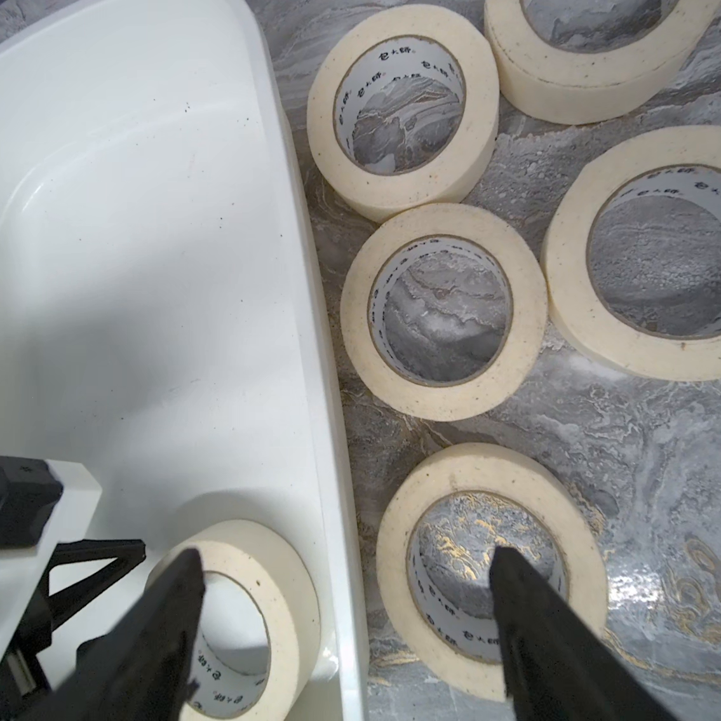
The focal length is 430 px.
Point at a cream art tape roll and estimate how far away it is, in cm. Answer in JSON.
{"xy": [411, 42], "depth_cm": 26.1}
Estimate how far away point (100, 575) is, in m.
0.26
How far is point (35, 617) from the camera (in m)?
0.22
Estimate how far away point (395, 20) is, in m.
0.26
